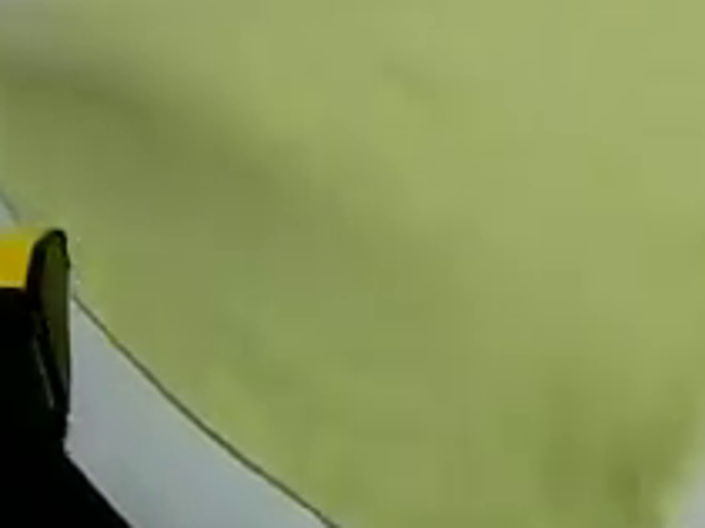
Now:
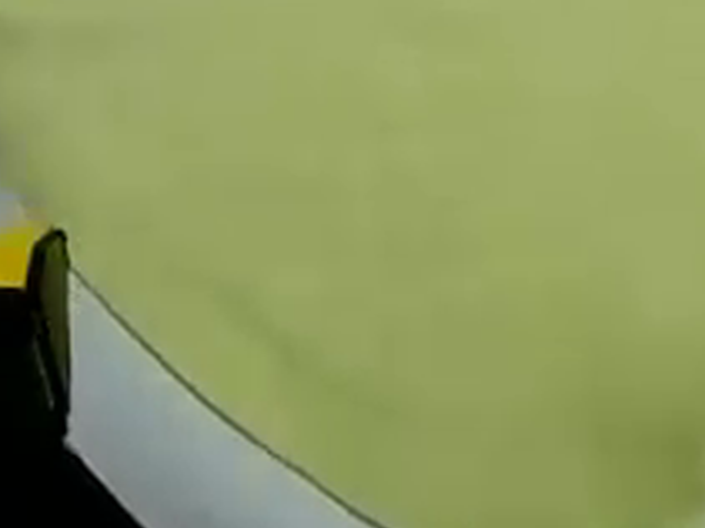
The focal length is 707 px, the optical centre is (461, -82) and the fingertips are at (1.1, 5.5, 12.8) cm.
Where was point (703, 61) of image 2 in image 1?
[663, 131]
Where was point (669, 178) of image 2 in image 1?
[628, 238]
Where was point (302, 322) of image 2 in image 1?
[282, 346]
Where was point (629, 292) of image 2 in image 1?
[585, 339]
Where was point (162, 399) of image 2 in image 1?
[148, 409]
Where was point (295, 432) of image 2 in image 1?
[272, 443]
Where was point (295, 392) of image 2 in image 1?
[273, 408]
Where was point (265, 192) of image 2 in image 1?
[252, 229]
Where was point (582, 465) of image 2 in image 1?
[536, 489]
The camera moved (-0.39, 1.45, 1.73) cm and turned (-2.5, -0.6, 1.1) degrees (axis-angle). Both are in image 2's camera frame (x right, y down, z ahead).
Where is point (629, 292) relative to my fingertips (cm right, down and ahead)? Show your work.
In image 1: (585, 339)
Lens distortion: noticeable, but triangulation still works here
Without the rotation = (585, 339) rotated by (2.5, 0.6, -1.1) degrees = (597, 297)
Parallax in x = 597 - 629 = -32 px
Pixels from centre = 597 - 461 = 136 px
Depth = (focal length * move right - pixels from centre * move ahead) / parallax = (707 * (-0.39) - 136 * 1.73) / (-32) = (-275.73 - 235.28) / (-32) = -511.01 / (-32) = 16.0 cm
Right of the camera ≈ 4.3 cm
Down from the camera ≈ 9.6 cm
From the fingertips = (right, down, depth) - fingertips = (4.3, 9.6, 16.0) - (1.1, 5.5, 12.8) = (3.2, 4.1, 3.2) cm
Would closing now pinch that exact spot? no
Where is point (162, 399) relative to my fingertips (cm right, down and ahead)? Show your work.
In image 1: (148, 409)
Lens distortion: too large to triangulate
Estimated depth ≈ 15.0 cm
Right of the camera ≈ -8.3 cm
Down from the camera ≈ 13.4 cm
From the fingertips = (right, down, depth) - fingertips = (-8.3, 13.4, 15.0) - (1.1, 5.5, 12.8) = (-9.4, 7.9, 2.2) cm
Would closing now pinch that exact spot? no
